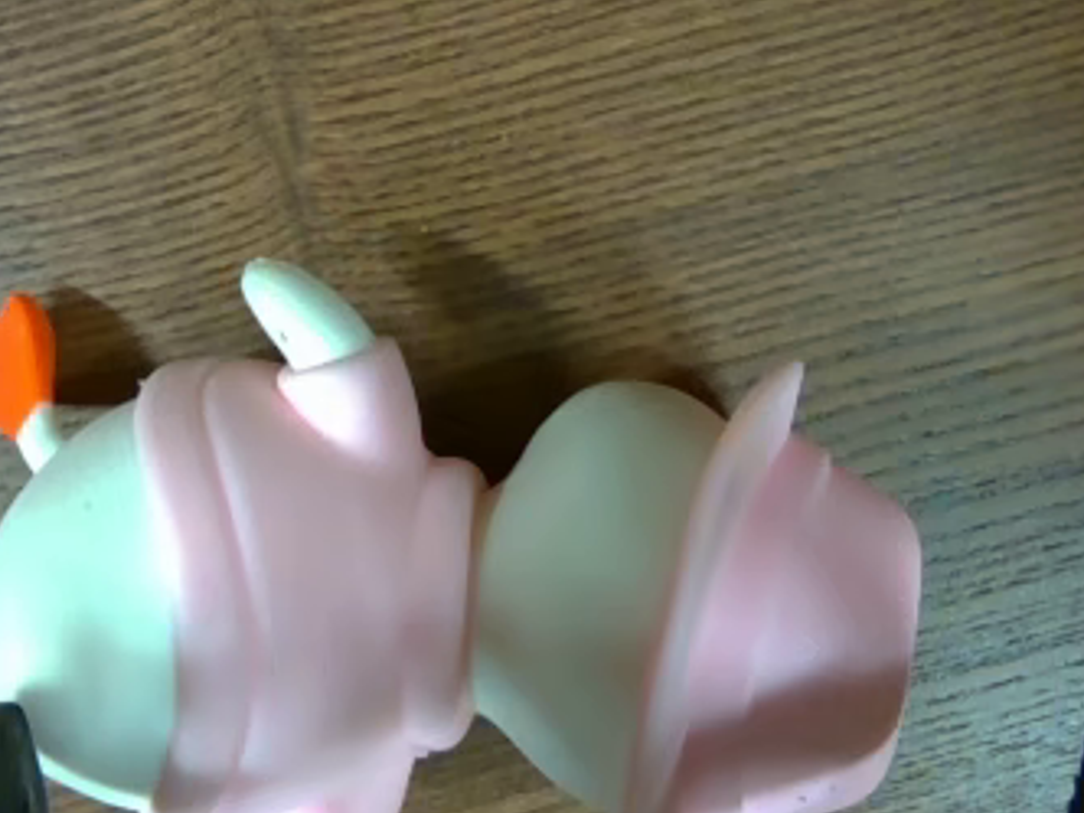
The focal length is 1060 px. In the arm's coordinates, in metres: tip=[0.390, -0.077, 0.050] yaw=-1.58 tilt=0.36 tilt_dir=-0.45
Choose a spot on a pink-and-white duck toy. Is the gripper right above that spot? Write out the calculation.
Pink-and-white duck toy: pixel (422, 641)
Where the gripper would land: (549, 690)
Error right in the image ≈ -0.013 m
Error up in the image ≈ 0.003 m
Image right, in the arm's axes = (cos(yaw), sin(yaw)) = (cos(-1.58), sin(-1.58)) = (-0.009, -1.000)
Image up, in the arm's axes = (-sin(yaw), cos(yaw)) = (1.000, -0.009)
Move = error right · image right + error up · image up = -0.013 · (-0.009, -1.000) + 0.003 · (1.000, -0.009) = (0.003, 0.013) m
Goal = tip + move = (0.390, -0.077) + (0.003, 0.013) = (0.393, -0.064) m
Length of the move = √(0.003² + 0.013²) = 0.013 m
Lined up (within 0.02 m)? 0.013 < 0.02, so yes
